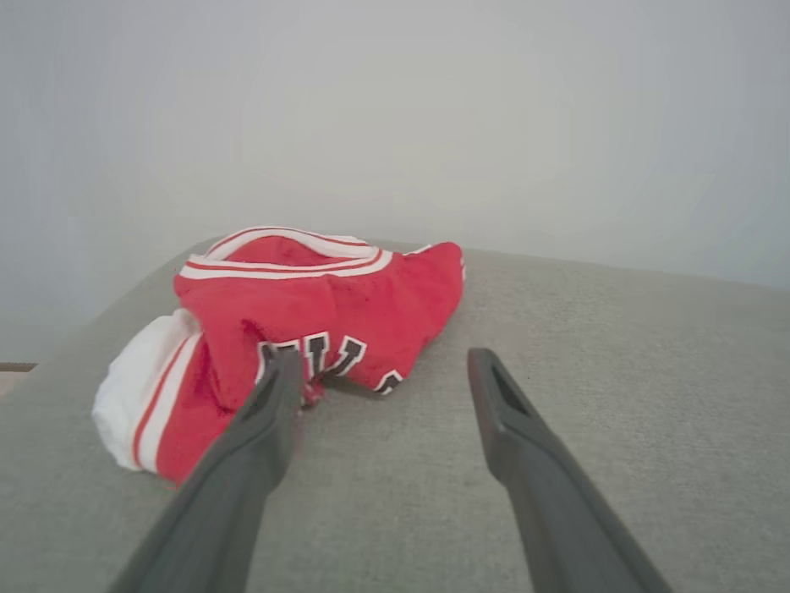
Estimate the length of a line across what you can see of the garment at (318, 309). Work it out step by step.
Real span ≈ 26.8 cm
Edge pixels: (93, 405), (460, 250)
Span in the image = √((460 − 93)² + (405 − 250)²) = 398 px
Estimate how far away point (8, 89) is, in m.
0.578
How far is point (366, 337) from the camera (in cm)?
23.7
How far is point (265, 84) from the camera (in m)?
0.550
